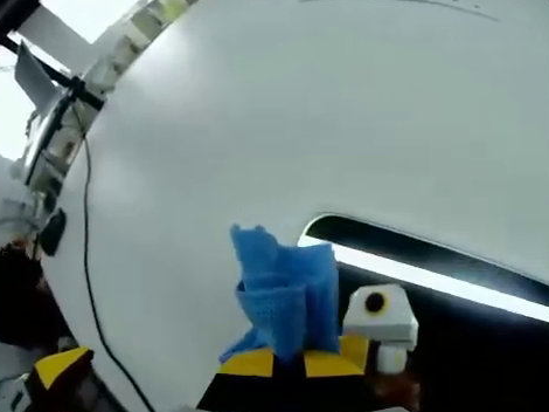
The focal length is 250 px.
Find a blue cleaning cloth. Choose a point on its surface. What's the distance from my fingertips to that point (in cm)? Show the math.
Where the fingertips would meet: at (297, 339), depth: about 12.8 cm
Blue cleaning cloth: at (285, 292), depth: about 9.7 cm
Forward = object depth - fingertip depth = 9.7 - 12.8 = -3.1 cm
Right of the fingertips: about -0.8 cm
Down from the fingertips: about -3.4 cm
Total distance = sqrt(forward^2 + right^2 + down^2) = sqrt((-3.1)^2 + (-0.8)^2 + (-3.4)^2) = 4.7 cm
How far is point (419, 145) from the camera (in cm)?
13.6
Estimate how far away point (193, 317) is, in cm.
16.7
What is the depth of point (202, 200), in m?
0.191
